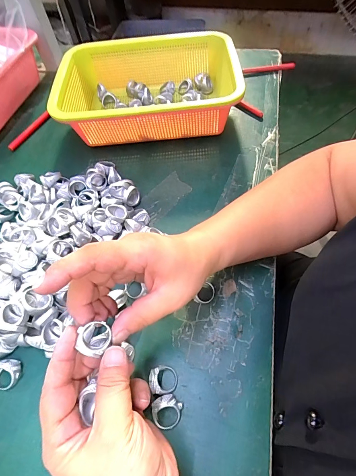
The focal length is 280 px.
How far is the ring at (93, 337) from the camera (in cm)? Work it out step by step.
Endpoints: (76, 339), (111, 339)
Physical size ≈ 2.5 cm
Size in pixels = 111 − 76 = 35 px
Distance = focal length × physical size ÷ size in pixels = 280 × 2.5 ÷ 35 = 20.0 cm
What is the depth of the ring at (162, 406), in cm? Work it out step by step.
Endpoints: (166, 394), (166, 430)
Physical size ≈ 3.2 cm
Size in pixels = 430 − 394 = 36 px
Distance = focal length × physical size ÷ size in pixels = 280 × 3.2 ÷ 36 = 24.9 cm
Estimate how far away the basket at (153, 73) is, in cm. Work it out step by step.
Endpoints: (47, 99), (245, 81)
Physical size ≈ 31.2 cm
Size in pixels = √((245 − 47)² + (99 − 81)²) = 199 px
Distance = focal length × physical size ÷ size in pixels = 280 × 31.2 ÷ 199 = 43.9 cm
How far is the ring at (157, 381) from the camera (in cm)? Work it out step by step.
Endpoints: (161, 365), (161, 395)
Physical size ≈ 2.8 cm
Size in pixels = 395 − 365 = 30 px
Distance = focal length × physical size ÷ size in pixels = 280 × 2.8 ÷ 30 = 26.1 cm
